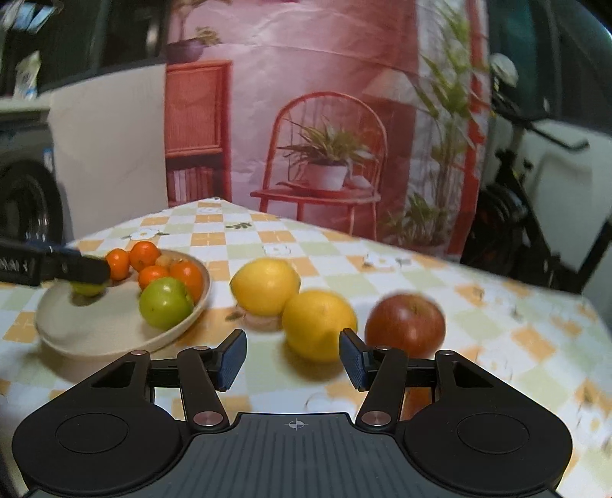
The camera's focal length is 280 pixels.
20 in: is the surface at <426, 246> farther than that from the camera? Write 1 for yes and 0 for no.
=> 1
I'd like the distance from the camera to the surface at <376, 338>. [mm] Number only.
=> 197
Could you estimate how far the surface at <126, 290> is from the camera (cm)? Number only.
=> 27.8
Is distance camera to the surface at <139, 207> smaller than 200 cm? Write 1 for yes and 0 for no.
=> 1
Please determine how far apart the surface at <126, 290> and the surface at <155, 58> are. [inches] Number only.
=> 44.5
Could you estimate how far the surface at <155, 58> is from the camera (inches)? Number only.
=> 33.4
